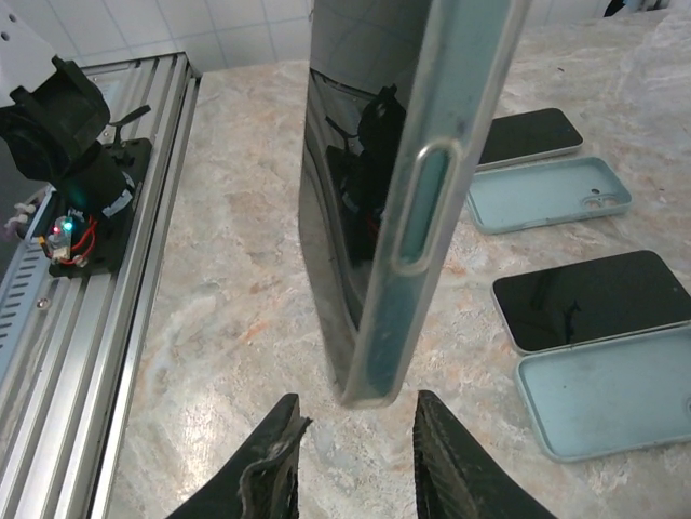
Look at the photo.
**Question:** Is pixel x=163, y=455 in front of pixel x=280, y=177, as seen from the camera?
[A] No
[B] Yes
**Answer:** [B]

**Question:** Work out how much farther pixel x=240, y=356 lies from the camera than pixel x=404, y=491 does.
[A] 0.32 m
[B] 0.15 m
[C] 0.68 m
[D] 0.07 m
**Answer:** [D]

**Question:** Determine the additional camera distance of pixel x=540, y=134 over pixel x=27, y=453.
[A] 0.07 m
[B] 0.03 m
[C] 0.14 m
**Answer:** [C]

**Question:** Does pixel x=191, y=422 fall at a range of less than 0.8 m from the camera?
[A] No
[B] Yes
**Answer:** [B]

